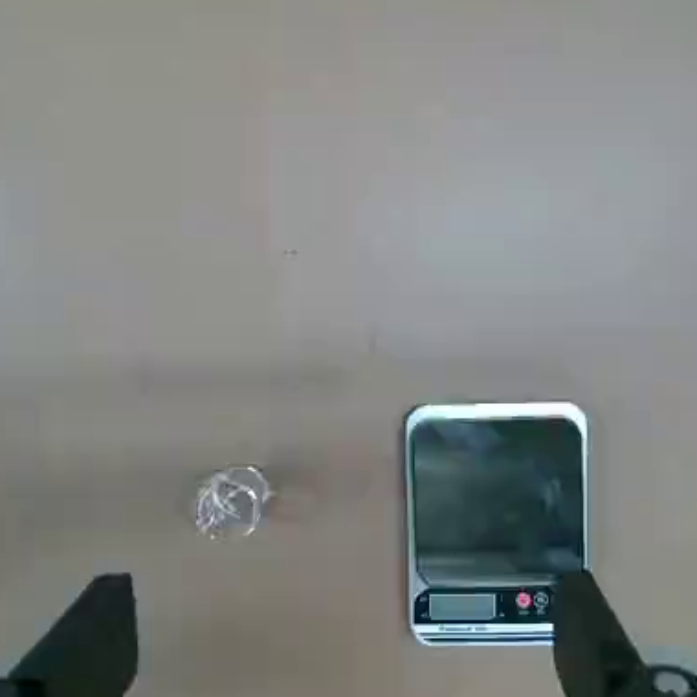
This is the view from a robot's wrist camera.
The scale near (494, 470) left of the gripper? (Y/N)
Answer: N
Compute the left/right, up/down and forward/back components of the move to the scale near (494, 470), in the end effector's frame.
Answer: right by 9.1 cm, down by 10.9 cm and forward by 40.5 cm
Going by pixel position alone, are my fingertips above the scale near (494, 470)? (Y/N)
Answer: N
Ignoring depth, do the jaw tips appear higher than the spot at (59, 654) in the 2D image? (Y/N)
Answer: Y
